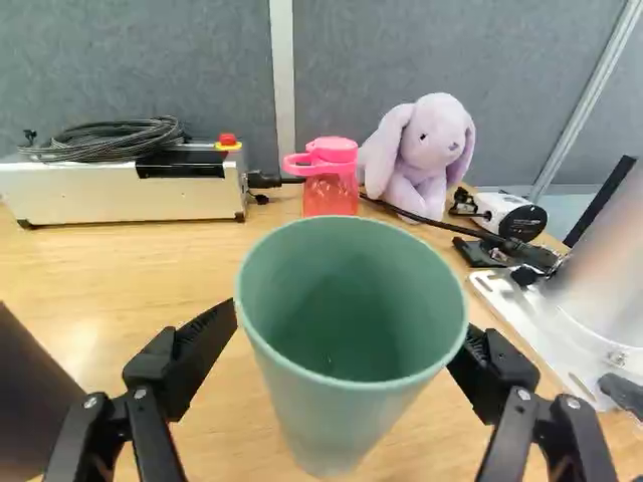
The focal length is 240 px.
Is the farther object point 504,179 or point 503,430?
point 504,179

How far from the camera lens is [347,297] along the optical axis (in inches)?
5.79

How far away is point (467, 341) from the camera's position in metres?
0.128

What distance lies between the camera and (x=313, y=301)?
14.8cm

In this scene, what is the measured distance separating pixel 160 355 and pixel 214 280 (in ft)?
0.664

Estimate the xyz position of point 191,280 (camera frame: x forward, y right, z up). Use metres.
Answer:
(0.298, -0.173, -0.037)

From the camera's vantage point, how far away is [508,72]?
56.0 centimetres

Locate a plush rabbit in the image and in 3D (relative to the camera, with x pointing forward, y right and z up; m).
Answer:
[427,151], at (0.383, 0.154, 0.159)

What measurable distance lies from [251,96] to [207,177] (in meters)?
0.239

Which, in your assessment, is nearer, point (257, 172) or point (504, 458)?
point (504, 458)

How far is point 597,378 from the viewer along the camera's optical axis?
22.0cm

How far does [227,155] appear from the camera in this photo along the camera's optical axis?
37.6 centimetres

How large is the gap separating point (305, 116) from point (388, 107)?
19.1cm

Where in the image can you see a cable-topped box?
[122,192]

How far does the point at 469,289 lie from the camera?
0.319 meters

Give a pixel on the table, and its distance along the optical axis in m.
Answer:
(122,272), 0.301 m

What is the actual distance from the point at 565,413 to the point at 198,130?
63.3 centimetres

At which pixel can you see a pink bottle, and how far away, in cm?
(331, 181), 23.4 cm

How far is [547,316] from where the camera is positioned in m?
0.276

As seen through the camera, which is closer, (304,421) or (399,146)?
(304,421)

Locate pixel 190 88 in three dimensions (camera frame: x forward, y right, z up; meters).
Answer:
(0.452, -0.267, 0.309)

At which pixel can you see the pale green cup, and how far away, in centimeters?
(337, 423), 8.1 centimeters
